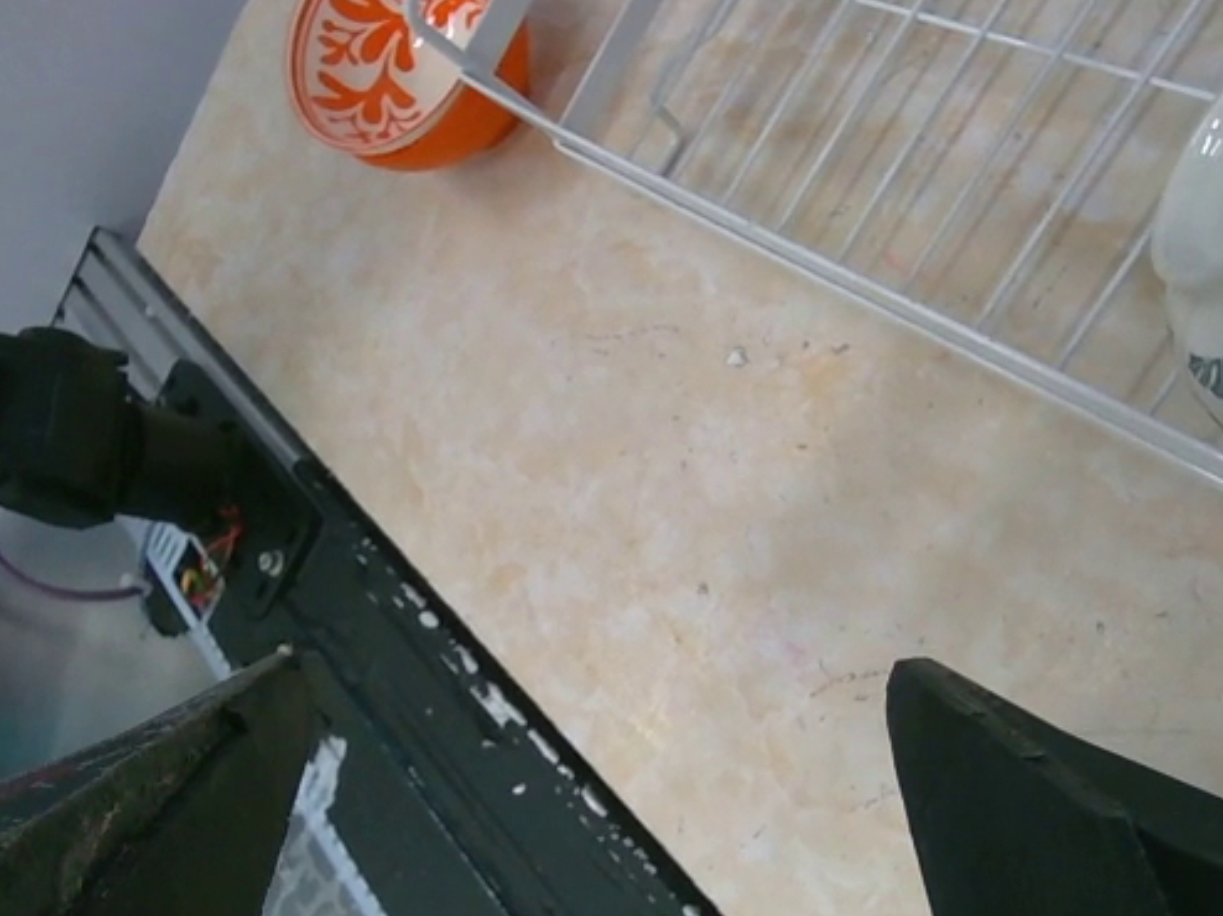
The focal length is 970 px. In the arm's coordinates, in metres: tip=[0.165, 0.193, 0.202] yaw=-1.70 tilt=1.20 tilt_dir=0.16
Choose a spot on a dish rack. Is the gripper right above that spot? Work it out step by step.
Dish rack: pixel (942, 120)
Going straight down, the gripper lands at: (971, 712)
Gap right in the image: about 0.007 m (measured parallel to the ground, though from here the point appears left of the landing spot)
Gap up in the image: about 0.205 m
Image right, in the arm's axes = (cos(yaw), sin(yaw)) = (cos(-1.70), sin(-1.70)) = (-0.129, -0.992)
Image up, in the arm's axes = (-sin(yaw), cos(yaw)) = (0.992, -0.129)
Move = gap right * image right + gap up * image up = 0.007 * (-0.129, -0.992) + 0.205 * (0.992, -0.129) = (0.202, -0.033) m
New position = tip + move = (0.165, 0.193) + (0.202, -0.033) = (0.367, 0.160) m
Length of the move = sqrt(0.202^2 + (-0.033)^2) = 0.205 m
Lined up (within 0.02 m)? 0.205 >= 0.02, so no
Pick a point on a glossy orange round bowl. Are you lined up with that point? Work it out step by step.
Glossy orange round bowl: pixel (375, 95)
Going straight down, the gripper lands at: (971, 712)
Gap right in the image: about -0.255 m
Gap up in the image: about 0.303 m
Image right, in the arm's axes = (cos(yaw), sin(yaw)) = (cos(-1.70), sin(-1.70)) = (-0.129, -0.992)
Image up, in the arm's axes = (-sin(yaw), cos(yaw)) = (0.992, -0.129)
Move = gap right * image right + gap up * image up = -0.255 * (-0.129, -0.992) + 0.303 * (0.992, -0.129) = (0.333, 0.214) m
New position = tip + move = (0.165, 0.193) + (0.333, 0.214) = (0.498, 0.407) m
Length of the move = sqrt(0.333^2 + 0.214^2) = 0.396 m
Lined up (within 0.02 m)? 0.396 >= 0.02, so no
